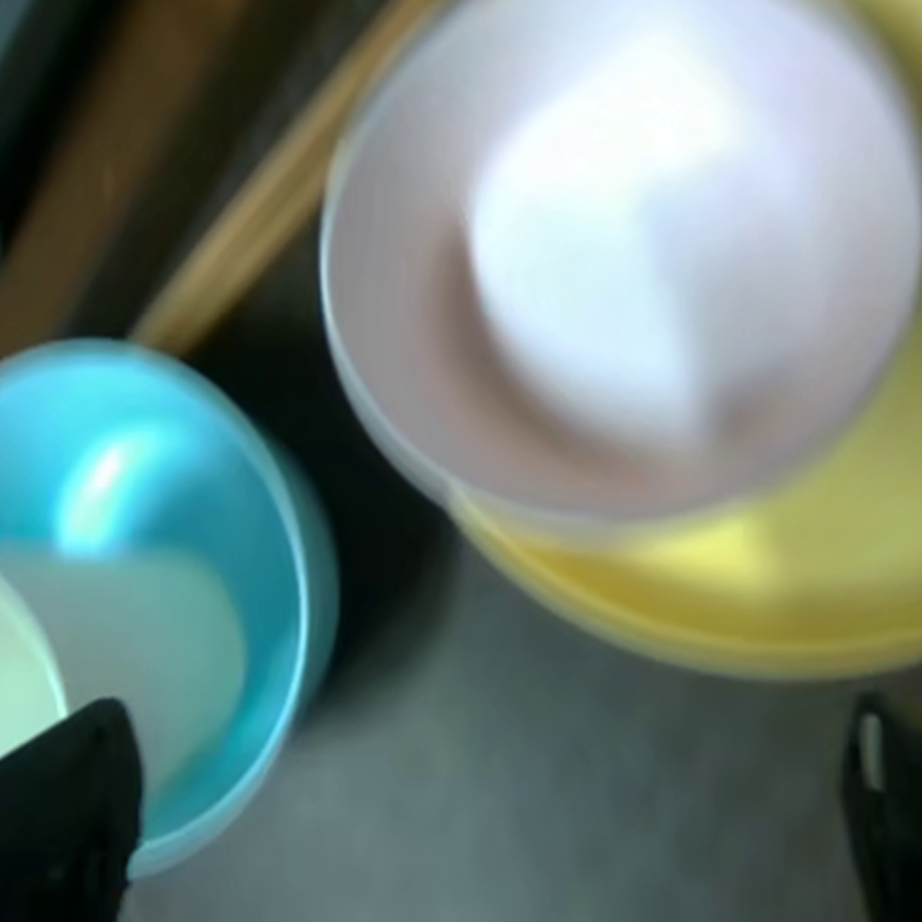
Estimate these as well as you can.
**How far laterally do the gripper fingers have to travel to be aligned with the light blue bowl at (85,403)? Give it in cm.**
left by 10.1

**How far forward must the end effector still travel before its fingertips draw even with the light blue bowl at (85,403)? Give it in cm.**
14.0

